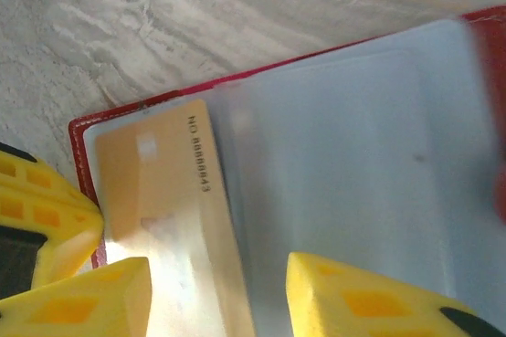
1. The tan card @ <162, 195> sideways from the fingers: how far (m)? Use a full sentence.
The side-to-side move that centers the gripper on the tan card @ <162, 195> is 0.020 m left.
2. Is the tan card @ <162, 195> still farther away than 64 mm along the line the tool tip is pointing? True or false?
False.
